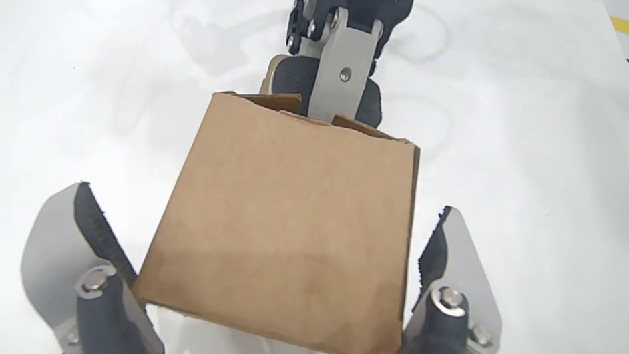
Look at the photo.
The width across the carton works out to 83 millimetres.
